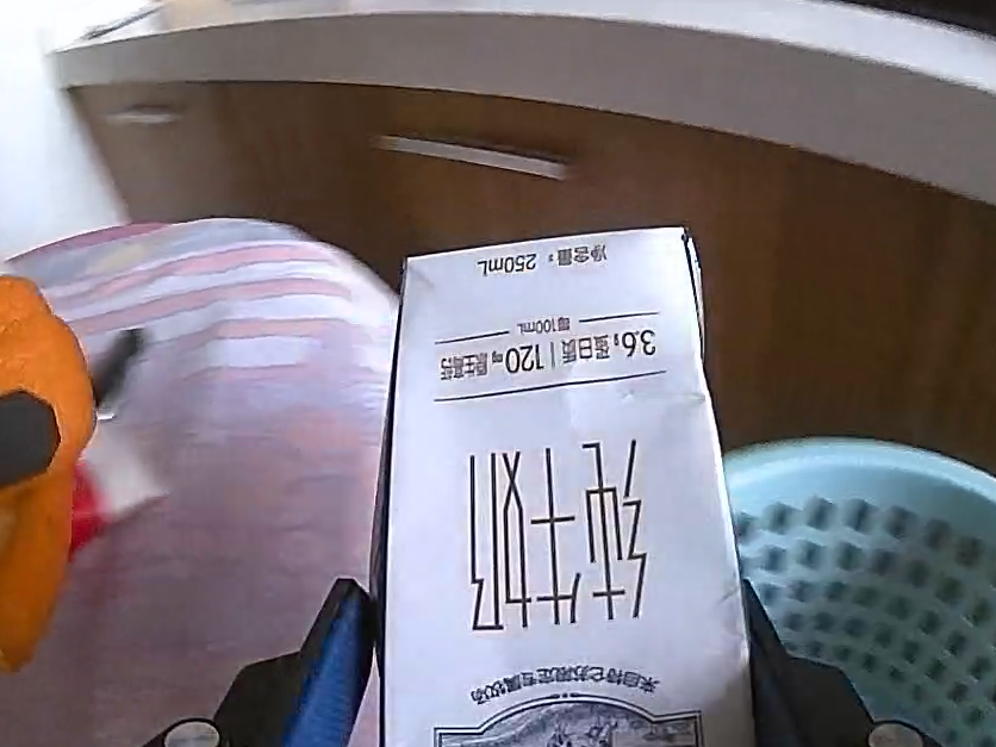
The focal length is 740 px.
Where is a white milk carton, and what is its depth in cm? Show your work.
Location: (570, 636)
Endpoints: (379, 646), (741, 613)
Size in the image = sqrt((741 - 379)^2 + (646 - 613)^2) = 364 px
Real size: about 5.2 cm
Distance = focal length * real size / size in the image = 740 * 5.2 / 364 = 10.6 cm
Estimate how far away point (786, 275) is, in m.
0.365
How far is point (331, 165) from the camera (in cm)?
52.5
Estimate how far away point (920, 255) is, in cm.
30.8
